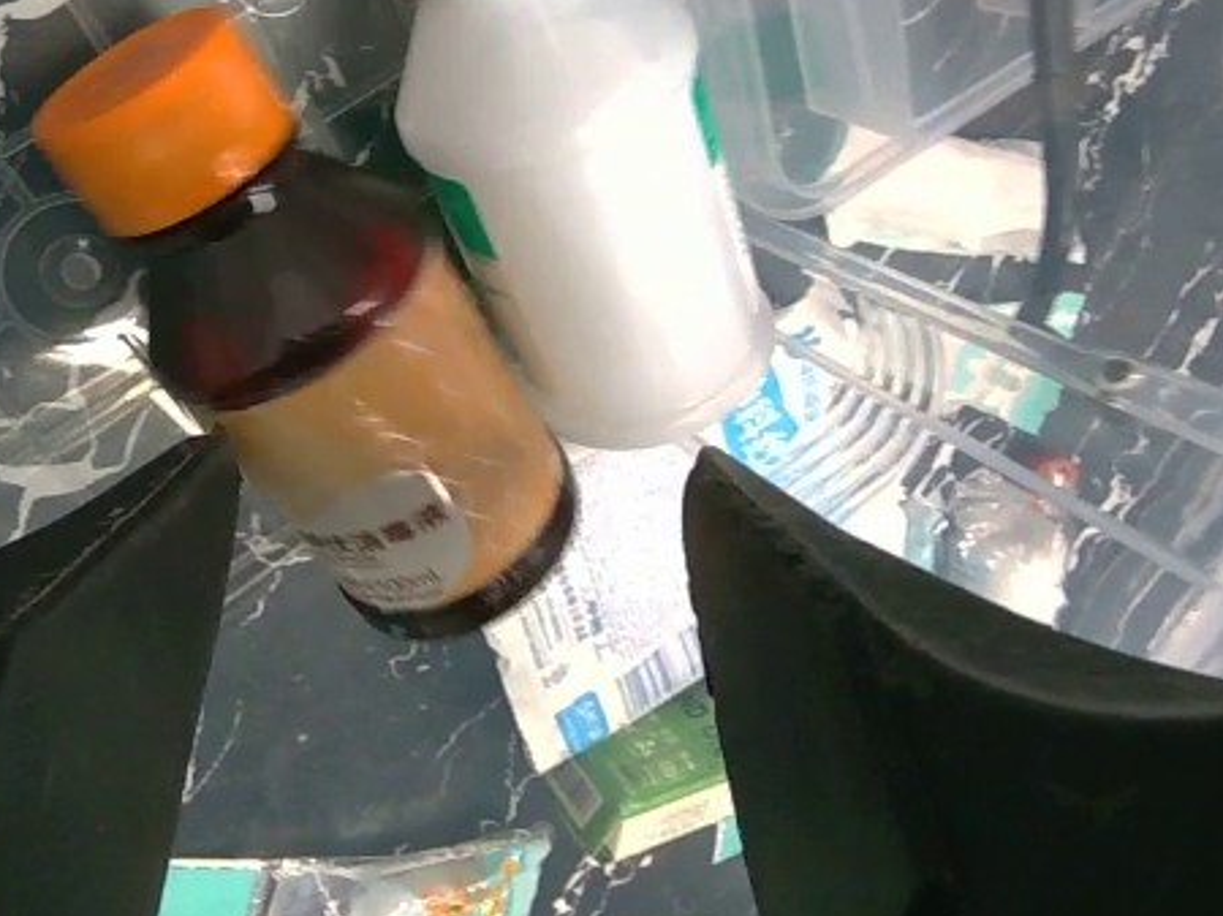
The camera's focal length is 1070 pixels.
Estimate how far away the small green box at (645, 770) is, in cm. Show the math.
True size: about 2.6 cm
Opposite edges: (623, 729), (679, 835)
Apparent size = sqrt((679 - 623)^2 + (835 - 729)^2) = 120 px
Distance from the camera = focal length * true size / apparent size = 1070 * 2.6 / 120 = 23.2 cm
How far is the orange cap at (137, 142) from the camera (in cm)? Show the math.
True size: about 2.7 cm
Opposite edges: (72, 186), (257, 62)
Apparent size = sqrt((257 - 72)^2 + (186 - 62)^2) = 223 px
Distance from the camera = focal length * true size / apparent size = 1070 * 2.7 / 223 = 13.0 cm
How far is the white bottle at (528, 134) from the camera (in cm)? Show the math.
True size: about 4.3 cm
Opposite edges: (432, 184), (697, 47)
Apparent size = sqrt((697 - 432)^2 + (184 - 47)^2) = 298 px
Distance from the camera = focal length * true size / apparent size = 1070 * 4.3 / 298 = 15.4 cm
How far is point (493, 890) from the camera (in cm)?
25.6
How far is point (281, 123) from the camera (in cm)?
13.8
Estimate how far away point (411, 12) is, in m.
0.174
